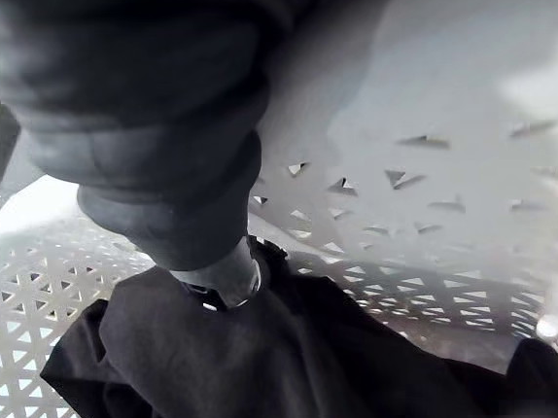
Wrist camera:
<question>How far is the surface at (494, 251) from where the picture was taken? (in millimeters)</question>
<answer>Maybe 81 mm.</answer>
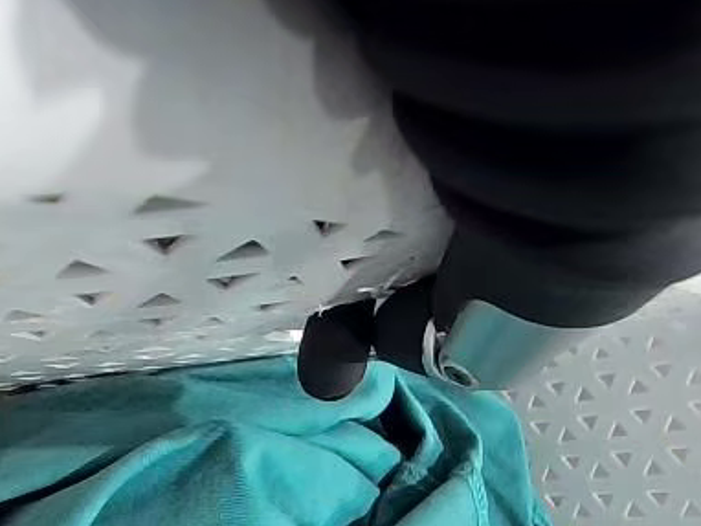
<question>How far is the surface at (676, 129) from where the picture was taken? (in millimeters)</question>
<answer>Maybe 51 mm.</answer>
